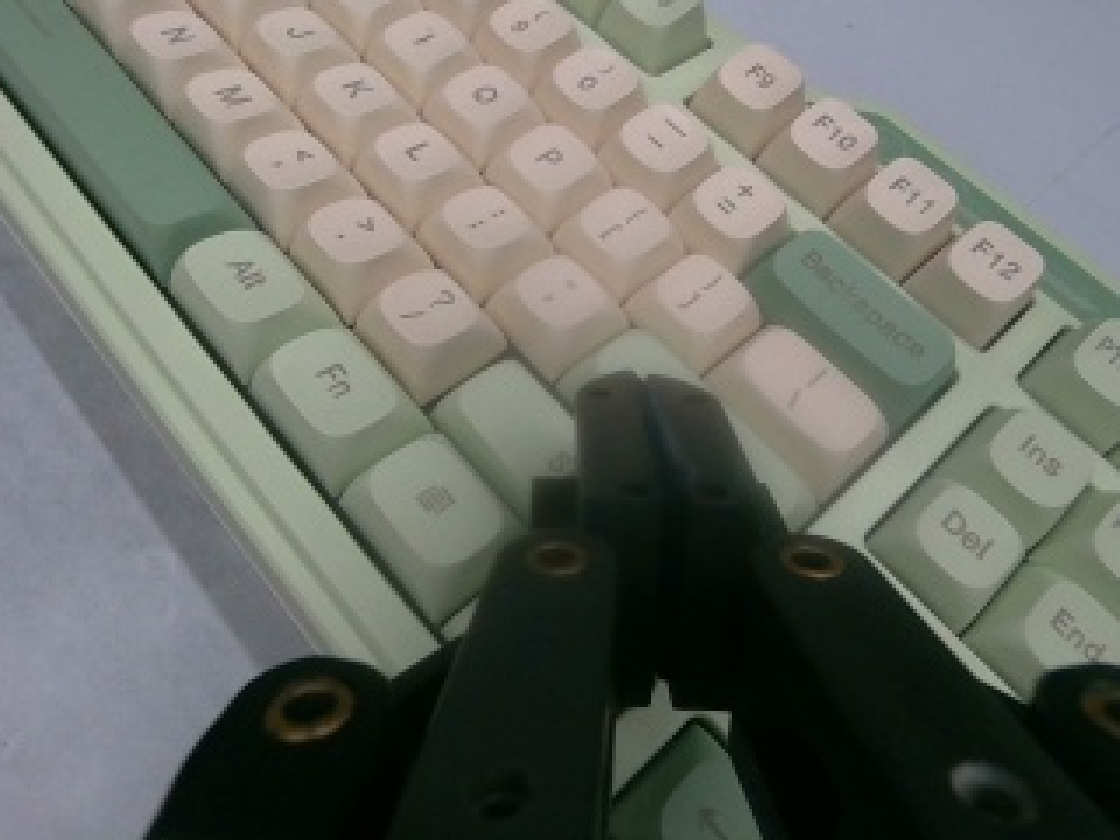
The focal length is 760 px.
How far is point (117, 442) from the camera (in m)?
0.128
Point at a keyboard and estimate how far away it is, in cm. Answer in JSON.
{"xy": [383, 215], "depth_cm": 12.5}
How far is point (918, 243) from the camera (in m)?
0.136
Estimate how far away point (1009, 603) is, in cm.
11.1
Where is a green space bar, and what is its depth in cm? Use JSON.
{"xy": [166, 204], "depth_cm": 12.0}
